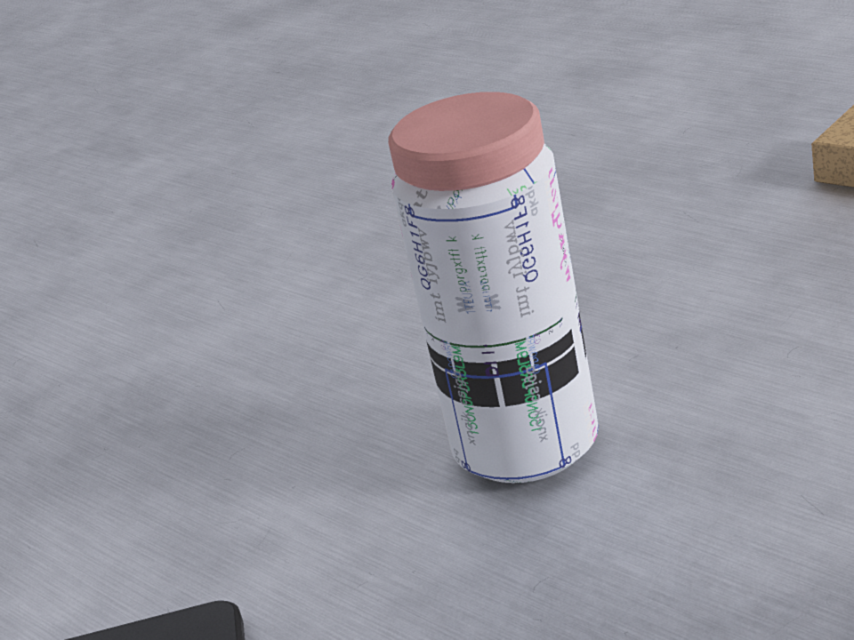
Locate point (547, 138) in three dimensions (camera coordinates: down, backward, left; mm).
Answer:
(-106, -907, -70)

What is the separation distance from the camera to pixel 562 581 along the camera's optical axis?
56.7 centimetres

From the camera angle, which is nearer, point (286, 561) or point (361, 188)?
point (286, 561)

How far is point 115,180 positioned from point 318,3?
300 mm

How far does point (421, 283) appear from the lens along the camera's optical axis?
1.927 feet

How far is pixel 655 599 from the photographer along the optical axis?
0.550m

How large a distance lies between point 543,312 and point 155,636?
187 millimetres

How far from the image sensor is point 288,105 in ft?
3.387

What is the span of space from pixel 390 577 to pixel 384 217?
12.22 inches

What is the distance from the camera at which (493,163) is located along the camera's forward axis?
55.1 cm

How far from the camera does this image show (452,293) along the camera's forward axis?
1.894ft

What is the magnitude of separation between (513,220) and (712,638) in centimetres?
16.2

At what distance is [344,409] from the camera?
696 millimetres

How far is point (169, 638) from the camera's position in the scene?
1.868 ft

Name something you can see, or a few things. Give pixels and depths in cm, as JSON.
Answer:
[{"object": "jar", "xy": [495, 284], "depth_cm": 57.1}]

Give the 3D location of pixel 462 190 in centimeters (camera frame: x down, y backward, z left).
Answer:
(-4.6, -55.7, -1.3)

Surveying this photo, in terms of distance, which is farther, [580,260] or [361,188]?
[361,188]

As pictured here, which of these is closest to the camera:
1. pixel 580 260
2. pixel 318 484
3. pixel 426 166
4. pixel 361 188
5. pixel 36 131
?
pixel 426 166
